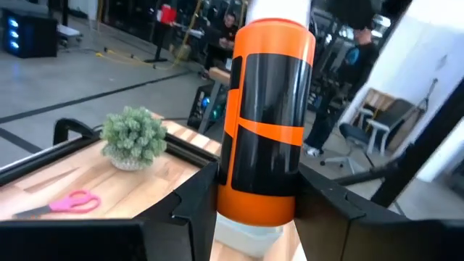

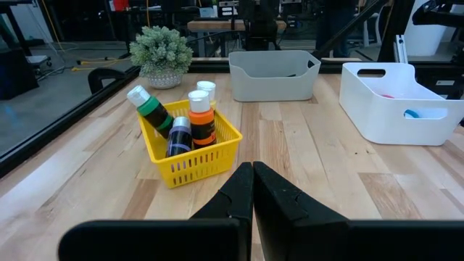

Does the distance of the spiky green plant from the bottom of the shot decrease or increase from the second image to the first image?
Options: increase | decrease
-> decrease
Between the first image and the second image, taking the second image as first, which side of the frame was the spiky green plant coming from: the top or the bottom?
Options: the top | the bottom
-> the top
